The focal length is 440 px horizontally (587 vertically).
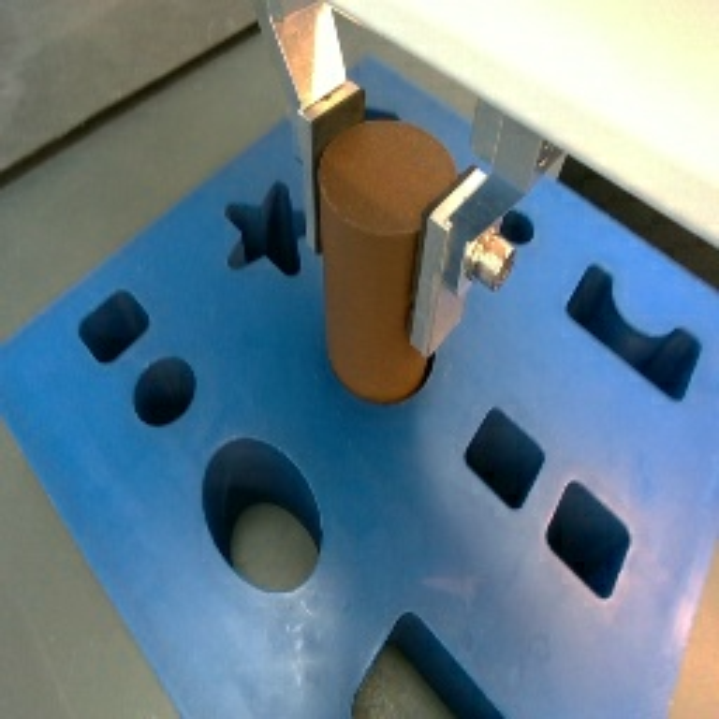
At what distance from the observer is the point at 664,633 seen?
13.2 centimetres

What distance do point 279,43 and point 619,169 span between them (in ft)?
0.301

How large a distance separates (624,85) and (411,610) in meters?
0.113

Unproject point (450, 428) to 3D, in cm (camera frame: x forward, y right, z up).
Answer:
(15.9, 3.6, -1.8)

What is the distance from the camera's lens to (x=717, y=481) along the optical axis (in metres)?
0.154

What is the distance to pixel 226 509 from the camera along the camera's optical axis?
175mm

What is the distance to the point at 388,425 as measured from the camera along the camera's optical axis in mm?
158

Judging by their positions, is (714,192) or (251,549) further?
(251,549)

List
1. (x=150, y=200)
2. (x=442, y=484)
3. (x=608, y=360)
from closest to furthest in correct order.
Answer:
(x=442, y=484)
(x=608, y=360)
(x=150, y=200)

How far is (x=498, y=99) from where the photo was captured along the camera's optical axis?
77mm

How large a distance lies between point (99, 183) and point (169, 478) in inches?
8.02

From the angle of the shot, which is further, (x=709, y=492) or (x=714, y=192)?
(x=709, y=492)

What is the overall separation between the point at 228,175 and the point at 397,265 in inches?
4.87

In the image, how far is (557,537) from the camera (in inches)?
6.77

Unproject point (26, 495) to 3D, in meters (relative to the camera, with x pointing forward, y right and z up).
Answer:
(0.193, -0.144, -0.044)

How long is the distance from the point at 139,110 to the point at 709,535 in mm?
368

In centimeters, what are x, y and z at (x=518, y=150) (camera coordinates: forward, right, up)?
(9.4, 3.6, 3.4)

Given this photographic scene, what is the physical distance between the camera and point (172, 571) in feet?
0.440

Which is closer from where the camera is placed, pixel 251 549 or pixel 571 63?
pixel 571 63

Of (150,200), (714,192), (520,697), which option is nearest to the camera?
(714,192)

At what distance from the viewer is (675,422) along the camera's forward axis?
163mm

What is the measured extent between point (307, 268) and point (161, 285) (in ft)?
0.199

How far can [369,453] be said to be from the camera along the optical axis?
153 millimetres
